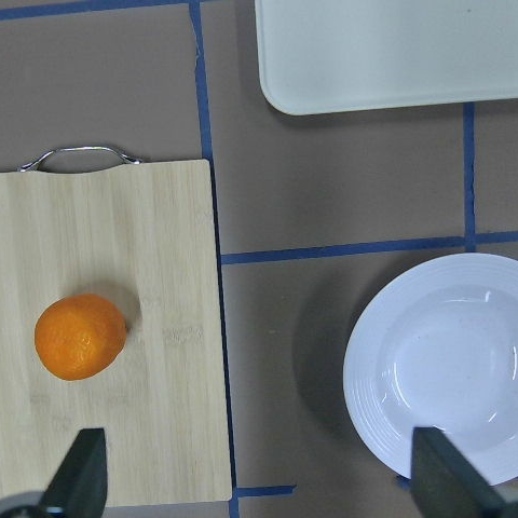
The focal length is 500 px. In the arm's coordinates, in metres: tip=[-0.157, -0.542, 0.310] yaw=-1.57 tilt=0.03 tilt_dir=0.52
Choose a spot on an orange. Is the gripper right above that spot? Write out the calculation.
Orange: pixel (81, 329)
Going straight down, the gripper lands at: (235, 290)
Gap right in the image ≈ -0.129 m
Gap up in the image ≈ -0.019 m
Image right, in the arm's axes = (cos(yaw), sin(yaw)) = (cos(-1.57), sin(-1.57)) = (0.001, -1.000)
Image up, in the arm's axes = (-sin(yaw), cos(yaw)) = (1.000, 0.001)
Move = gap right * image right + gap up * image up = -0.129 * (0.001, -1.000) + (-0.019) * (1.000, 0.001) = (-0.019, 0.129) m
Goal = tip + move = (-0.157, -0.542) + (-0.019, 0.129) = (-0.176, -0.413) m
Length of the move = sqrt((-0.019)^2 + 0.129^2) = 0.130 m
Lined up (within 0.02 m)? 0.130 >= 0.02, so no
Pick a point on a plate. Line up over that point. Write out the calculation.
Plate: pixel (453, 345)
Going straight down, the gripper lands at: (235, 290)
Gap right in the image ≈ 0.209 m
Gap up in the image ≈ -0.057 m
Image right, in the arm's axes = (cos(yaw), sin(yaw)) = (cos(-1.57), sin(-1.57)) = (0.001, -1.000)
Image up, in the arm's axes = (-sin(yaw), cos(yaw)) = (1.000, 0.001)
Move = gap right * image right + gap up * image up = 0.209 * (0.001, -1.000) + (-0.057) * (1.000, 0.001) = (-0.057, -0.209) m
Goal = tip + move = (-0.157, -0.542) + (-0.057, -0.209) = (-0.214, -0.751) m
Length of the move = sqrt((-0.057)^2 + (-0.209)^2) = 0.217 m
Already lined up (within 0.02 m)? 0.217 >= 0.02, so no
